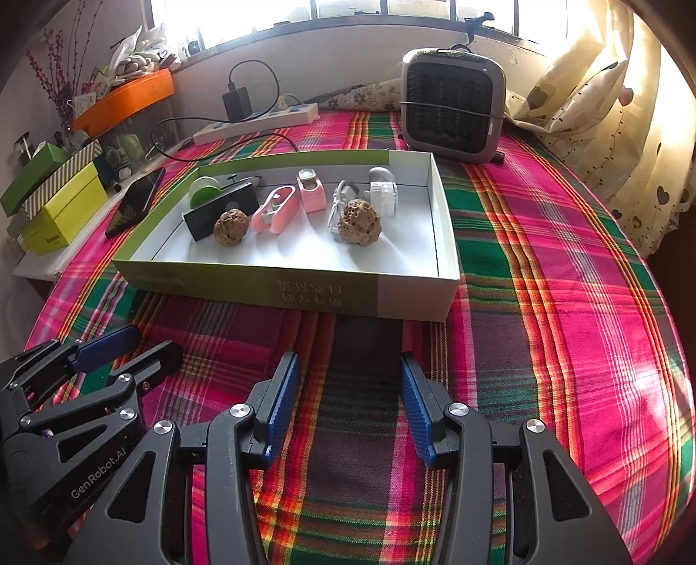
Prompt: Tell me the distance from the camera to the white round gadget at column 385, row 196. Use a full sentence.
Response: From where the picture was taken, the white round gadget at column 385, row 196 is about 7.0 inches away.

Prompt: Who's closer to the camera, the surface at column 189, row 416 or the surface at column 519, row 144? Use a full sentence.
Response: Comparing the surface at column 189, row 416 with the surface at column 519, row 144, the nearer to the camera is the surface at column 189, row 416.

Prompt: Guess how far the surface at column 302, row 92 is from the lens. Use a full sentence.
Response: The surface at column 302, row 92 is at a depth of 17.9 inches.

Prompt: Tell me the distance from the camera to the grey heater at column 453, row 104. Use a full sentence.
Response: From the viewpoint of this photo, the grey heater at column 453, row 104 is 8.5 inches away.

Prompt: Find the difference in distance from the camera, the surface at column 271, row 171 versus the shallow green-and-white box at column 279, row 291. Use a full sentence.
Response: The surface at column 271, row 171 sits deeper in the scene than the shallow green-and-white box at column 279, row 291, by 3.7 inches.

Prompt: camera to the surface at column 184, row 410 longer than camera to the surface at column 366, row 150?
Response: No.

